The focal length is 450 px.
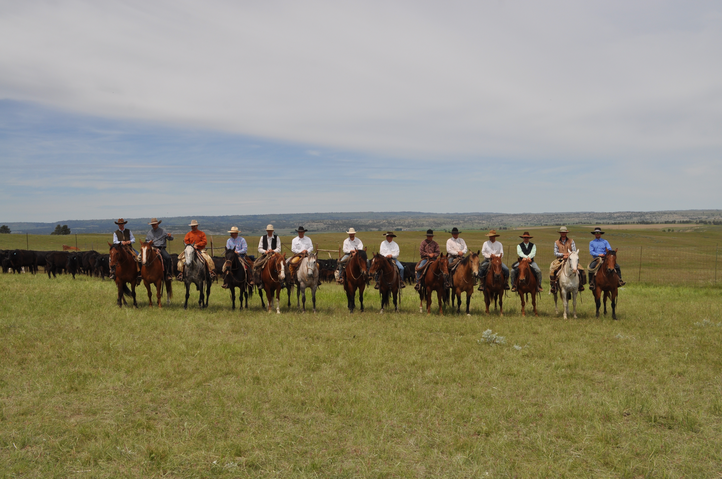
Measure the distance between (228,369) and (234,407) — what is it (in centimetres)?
168

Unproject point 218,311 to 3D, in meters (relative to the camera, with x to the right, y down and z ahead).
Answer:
(-4.42, 2.24, 14.07)

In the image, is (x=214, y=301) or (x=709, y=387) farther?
(x=214, y=301)

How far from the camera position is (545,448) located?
517cm

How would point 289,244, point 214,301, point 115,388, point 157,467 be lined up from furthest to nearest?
1. point 289,244
2. point 214,301
3. point 115,388
4. point 157,467

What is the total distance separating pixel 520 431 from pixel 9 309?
1355cm

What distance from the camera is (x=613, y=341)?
34.6ft

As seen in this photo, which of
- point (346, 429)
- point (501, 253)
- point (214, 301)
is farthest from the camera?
point (214, 301)

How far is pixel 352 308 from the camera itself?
14.5 meters

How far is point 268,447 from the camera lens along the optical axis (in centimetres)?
518

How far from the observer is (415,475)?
4.68 m

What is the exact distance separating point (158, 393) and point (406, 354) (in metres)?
4.59

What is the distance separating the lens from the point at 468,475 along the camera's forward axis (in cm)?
466

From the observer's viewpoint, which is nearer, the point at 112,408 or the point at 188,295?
the point at 112,408

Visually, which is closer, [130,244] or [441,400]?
[441,400]

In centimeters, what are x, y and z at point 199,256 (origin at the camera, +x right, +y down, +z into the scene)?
(-510, 54, 1424)

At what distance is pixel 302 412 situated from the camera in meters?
6.24

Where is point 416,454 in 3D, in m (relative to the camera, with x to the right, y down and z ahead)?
(0.63, 2.43, 5.11)

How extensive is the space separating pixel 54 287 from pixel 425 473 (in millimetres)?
18827

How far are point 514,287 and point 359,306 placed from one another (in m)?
5.33

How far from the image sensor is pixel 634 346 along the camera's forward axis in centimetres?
988

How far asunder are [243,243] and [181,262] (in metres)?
2.04

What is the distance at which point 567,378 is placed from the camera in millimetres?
7746
